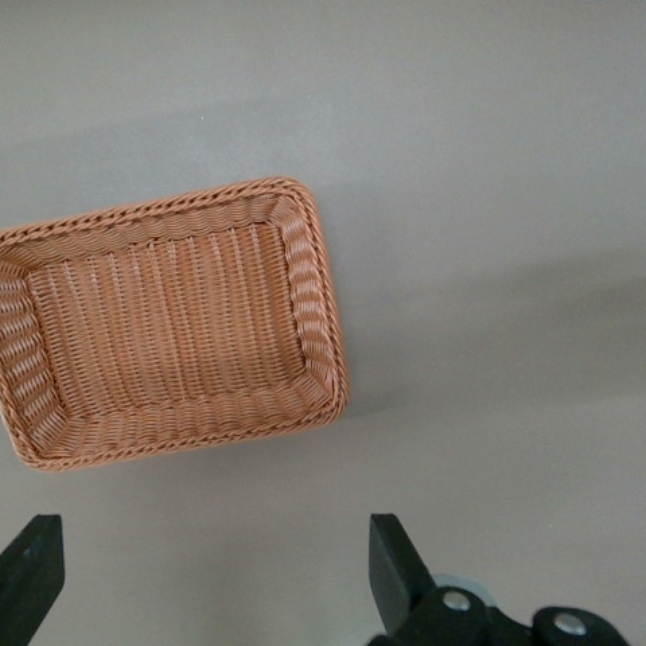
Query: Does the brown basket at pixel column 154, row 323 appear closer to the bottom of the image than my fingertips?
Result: no
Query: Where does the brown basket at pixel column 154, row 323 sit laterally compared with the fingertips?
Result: 9.4 cm left
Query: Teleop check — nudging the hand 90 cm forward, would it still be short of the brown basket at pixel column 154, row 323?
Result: no
